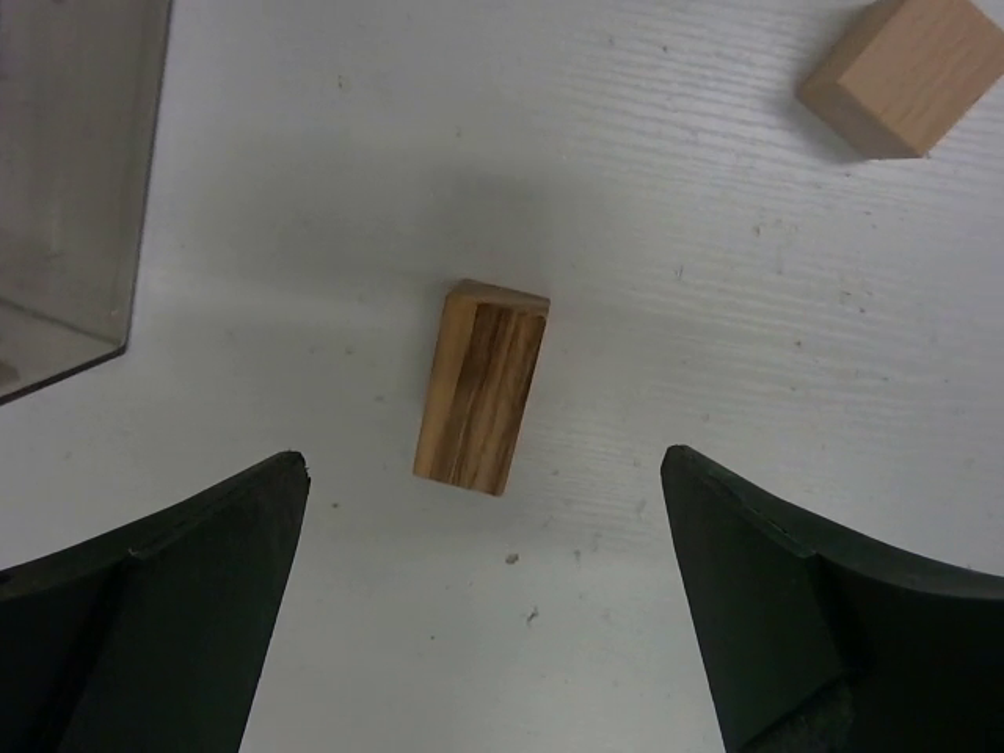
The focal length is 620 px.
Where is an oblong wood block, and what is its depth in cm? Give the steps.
Pixel: (482, 389)
Edge pixels: (430, 374), (526, 398)
Size in pixels = √((526 − 430)² + (398 − 374)²) = 99 px
Actual size ≈ 2.9 cm
Depth = focal length × actual size ÷ size in pixels = 620 × 2.9 ÷ 99 = 18.2 cm
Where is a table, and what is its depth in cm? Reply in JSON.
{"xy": [706, 314], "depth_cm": 19.7}
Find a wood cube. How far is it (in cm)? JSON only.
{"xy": [898, 71], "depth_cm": 14.4}
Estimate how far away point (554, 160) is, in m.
0.188
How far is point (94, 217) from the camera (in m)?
0.207
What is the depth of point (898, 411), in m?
0.200
